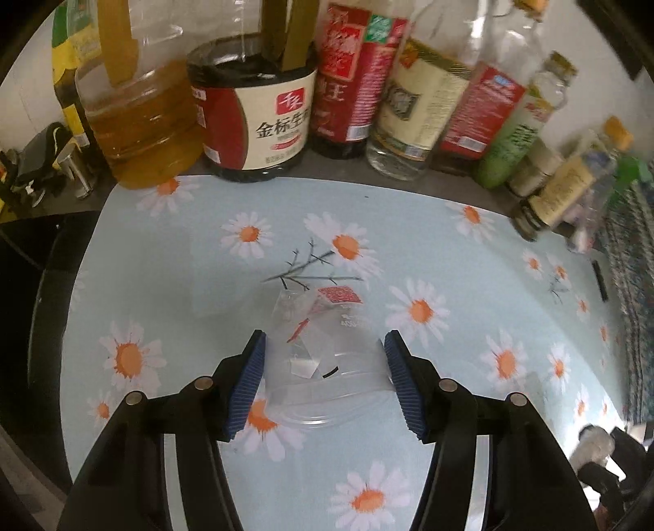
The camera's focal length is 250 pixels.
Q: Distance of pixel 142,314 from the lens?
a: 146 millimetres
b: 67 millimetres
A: a
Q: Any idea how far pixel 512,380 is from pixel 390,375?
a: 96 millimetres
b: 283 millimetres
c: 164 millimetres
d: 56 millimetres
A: c
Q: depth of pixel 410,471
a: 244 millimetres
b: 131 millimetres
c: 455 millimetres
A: b
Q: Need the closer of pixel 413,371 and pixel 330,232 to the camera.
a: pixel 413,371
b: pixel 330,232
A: a
